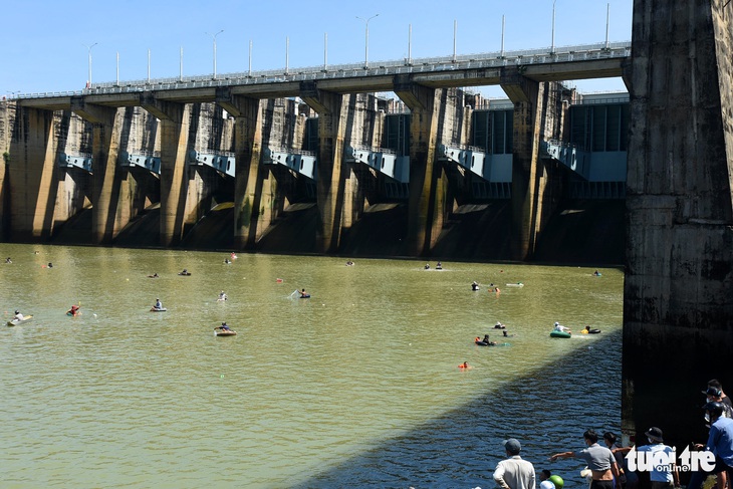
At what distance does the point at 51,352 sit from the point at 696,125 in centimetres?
2509

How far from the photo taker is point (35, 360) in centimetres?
3091

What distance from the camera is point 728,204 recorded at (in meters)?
20.5

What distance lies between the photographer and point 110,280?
61.3 m

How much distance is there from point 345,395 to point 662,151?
1198cm

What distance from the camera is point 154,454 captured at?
2008 centimetres

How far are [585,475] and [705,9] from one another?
12700 mm

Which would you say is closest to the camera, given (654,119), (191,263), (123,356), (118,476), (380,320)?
(118,476)

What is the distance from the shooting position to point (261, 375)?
94.5 feet

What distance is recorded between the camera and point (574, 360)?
31422 mm

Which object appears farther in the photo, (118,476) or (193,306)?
(193,306)

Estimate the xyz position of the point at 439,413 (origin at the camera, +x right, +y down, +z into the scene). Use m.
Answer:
(2.13, 4.94, 23.94)

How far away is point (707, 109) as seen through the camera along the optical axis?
21.1 meters

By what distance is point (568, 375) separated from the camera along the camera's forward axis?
2894 centimetres

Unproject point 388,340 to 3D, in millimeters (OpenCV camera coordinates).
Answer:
(948, 4235, 35906)

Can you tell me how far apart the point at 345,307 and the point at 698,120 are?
28488 mm

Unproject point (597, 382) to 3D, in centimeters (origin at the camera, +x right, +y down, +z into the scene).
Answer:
(784, 466, 2769)

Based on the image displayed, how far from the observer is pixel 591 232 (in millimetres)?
78375

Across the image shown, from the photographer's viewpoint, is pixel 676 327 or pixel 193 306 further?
pixel 193 306

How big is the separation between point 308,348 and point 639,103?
56.7 feet

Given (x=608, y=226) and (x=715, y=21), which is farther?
(x=608, y=226)

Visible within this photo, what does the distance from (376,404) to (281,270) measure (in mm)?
45531

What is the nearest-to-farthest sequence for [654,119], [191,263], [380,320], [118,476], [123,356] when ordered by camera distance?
[118,476] → [654,119] → [123,356] → [380,320] → [191,263]
